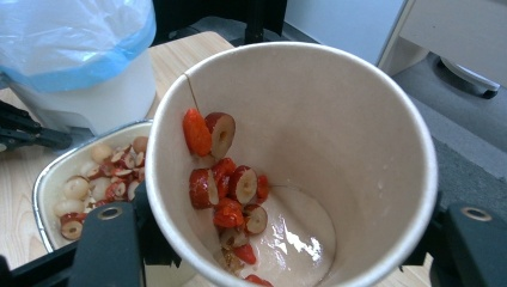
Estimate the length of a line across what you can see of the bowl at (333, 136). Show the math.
Actual span ≈ 7.7 cm
Edge pixels: (147, 163), (435, 163)
Span in pixels = 435 − 147 = 288 px
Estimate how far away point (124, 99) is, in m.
0.39
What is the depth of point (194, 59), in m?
0.60
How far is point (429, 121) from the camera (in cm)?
138.7
